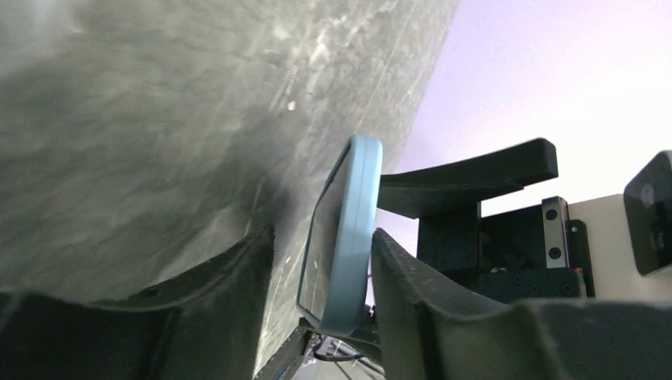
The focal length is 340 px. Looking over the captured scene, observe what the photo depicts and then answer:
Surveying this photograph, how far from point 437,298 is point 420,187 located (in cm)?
12.5

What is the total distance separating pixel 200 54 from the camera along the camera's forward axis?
110 millimetres

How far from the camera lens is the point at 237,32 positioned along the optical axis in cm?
12.3

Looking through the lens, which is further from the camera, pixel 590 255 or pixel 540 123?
pixel 540 123

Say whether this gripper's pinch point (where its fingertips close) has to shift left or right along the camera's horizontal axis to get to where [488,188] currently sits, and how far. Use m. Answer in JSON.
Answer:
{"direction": "right", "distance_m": 0.088}

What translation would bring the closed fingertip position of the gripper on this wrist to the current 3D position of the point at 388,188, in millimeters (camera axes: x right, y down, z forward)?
(37, -20, 48)

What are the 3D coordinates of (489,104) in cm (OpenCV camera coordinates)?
(32.5, -18.6, 71.7)

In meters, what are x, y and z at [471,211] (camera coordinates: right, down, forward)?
(0.083, 0.012, 0.208)

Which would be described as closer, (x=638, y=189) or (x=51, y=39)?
(x=51, y=39)

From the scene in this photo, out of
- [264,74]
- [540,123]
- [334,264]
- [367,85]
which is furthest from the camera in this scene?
[540,123]

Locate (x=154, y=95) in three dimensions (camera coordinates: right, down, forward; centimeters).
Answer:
(-5.3, -2.9, 10.0)

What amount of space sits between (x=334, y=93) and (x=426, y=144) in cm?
56.7

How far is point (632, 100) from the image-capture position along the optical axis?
2.120ft

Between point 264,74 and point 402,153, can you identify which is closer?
point 264,74

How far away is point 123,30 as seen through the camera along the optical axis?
0.276 ft

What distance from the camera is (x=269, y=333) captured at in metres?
0.31

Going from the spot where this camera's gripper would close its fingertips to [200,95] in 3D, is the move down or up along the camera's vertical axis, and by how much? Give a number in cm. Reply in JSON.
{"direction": "up", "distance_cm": 5.1}

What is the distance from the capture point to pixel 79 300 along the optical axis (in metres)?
0.10

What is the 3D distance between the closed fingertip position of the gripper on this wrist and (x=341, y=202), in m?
0.03

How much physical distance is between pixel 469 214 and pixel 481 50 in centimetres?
63.0

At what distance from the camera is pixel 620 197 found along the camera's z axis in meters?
0.16

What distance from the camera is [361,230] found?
11.6 cm

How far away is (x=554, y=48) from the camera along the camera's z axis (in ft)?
2.21

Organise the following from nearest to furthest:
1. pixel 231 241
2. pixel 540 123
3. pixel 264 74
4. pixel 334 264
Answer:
pixel 334 264 → pixel 264 74 → pixel 231 241 → pixel 540 123

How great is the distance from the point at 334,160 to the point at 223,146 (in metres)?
0.16

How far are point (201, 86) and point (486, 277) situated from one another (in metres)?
0.17

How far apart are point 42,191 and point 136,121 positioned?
2.9 centimetres
